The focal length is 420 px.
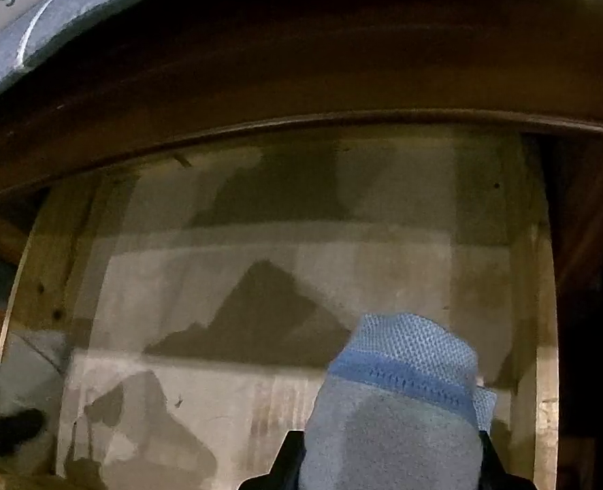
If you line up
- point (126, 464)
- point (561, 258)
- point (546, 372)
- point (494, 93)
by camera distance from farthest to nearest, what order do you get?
point (126, 464) → point (561, 258) → point (546, 372) → point (494, 93)

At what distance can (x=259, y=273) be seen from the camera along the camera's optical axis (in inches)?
11.09

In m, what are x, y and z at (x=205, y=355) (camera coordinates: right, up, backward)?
(-0.066, -0.070, -0.268)

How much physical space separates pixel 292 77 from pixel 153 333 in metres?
0.228

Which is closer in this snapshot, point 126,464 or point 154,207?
point 126,464

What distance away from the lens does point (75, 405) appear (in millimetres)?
287

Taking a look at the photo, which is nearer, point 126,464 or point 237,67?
point 237,67

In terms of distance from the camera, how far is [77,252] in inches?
13.25

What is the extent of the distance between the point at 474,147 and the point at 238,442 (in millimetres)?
255

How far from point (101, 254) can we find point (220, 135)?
0.788 feet

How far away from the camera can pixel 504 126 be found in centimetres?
12.5

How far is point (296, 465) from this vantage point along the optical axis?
0.297 feet

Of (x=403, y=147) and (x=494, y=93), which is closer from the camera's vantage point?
(x=494, y=93)

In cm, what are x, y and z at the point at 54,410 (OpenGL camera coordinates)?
(-21.4, -12.0, -28.6)

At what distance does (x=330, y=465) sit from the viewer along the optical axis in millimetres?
83

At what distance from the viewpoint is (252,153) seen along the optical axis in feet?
1.092

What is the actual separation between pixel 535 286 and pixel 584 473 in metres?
0.291

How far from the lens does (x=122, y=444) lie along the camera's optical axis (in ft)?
0.848

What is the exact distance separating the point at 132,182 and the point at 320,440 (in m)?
0.340

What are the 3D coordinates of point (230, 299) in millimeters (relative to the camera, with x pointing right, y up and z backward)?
(-49, -35, -280)

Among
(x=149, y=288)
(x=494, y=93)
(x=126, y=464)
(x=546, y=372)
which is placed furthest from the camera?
(x=149, y=288)

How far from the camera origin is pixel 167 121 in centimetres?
14.6

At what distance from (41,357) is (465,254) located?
326 millimetres
